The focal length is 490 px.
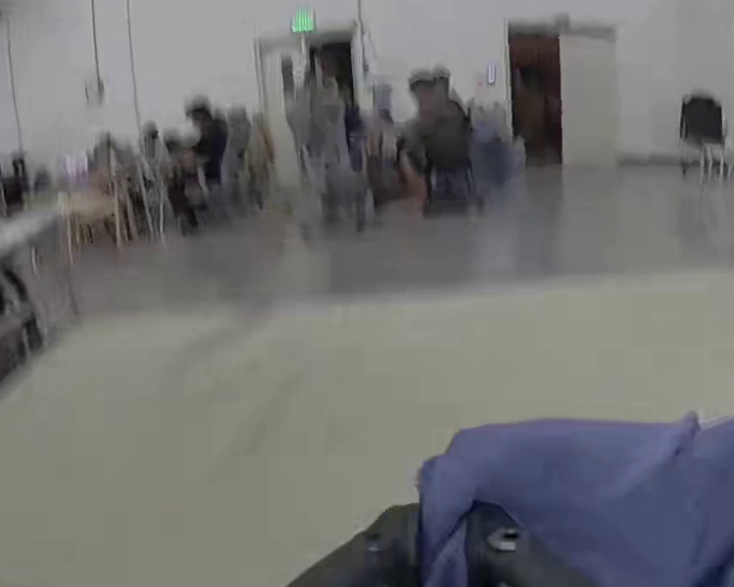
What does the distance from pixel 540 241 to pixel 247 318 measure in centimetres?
271.6

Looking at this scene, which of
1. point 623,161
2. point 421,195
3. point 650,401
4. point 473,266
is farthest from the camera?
point 623,161

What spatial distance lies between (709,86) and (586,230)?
510.0 centimetres

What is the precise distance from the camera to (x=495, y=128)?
6.161 metres

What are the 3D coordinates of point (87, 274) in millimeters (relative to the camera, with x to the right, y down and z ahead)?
(-2481, -164, 3921)

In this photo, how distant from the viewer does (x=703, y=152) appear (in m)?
5.442

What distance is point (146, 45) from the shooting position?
6219mm

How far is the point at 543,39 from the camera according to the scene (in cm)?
601.6

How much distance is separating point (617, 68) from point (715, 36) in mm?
1914

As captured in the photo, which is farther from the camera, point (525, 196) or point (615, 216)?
point (525, 196)

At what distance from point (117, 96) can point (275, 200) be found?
11.776 feet

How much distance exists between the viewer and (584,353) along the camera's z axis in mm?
864

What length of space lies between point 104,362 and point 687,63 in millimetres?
8130

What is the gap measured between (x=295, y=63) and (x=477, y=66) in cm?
252.6

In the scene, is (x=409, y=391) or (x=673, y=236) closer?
(x=409, y=391)

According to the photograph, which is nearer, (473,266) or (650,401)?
(650,401)

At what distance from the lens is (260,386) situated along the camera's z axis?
0.893 metres

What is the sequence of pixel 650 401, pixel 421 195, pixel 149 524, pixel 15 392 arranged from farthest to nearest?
pixel 421 195 > pixel 15 392 > pixel 650 401 > pixel 149 524

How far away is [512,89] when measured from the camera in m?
6.392

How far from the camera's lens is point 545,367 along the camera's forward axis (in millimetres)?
838

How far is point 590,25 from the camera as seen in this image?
19.037 feet

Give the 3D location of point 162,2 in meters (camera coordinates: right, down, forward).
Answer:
(-3.101, -4.166, 5.972)

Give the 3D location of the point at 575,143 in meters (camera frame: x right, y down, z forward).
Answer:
(3.024, -2.235, 6.512)
